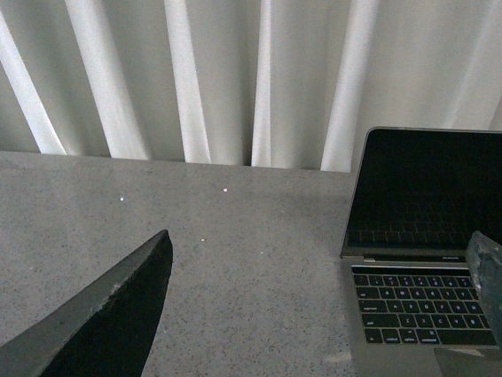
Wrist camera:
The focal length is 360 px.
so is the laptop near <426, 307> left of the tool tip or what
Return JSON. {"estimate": false}
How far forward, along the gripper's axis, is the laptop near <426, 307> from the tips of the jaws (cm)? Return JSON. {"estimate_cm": 20.1}
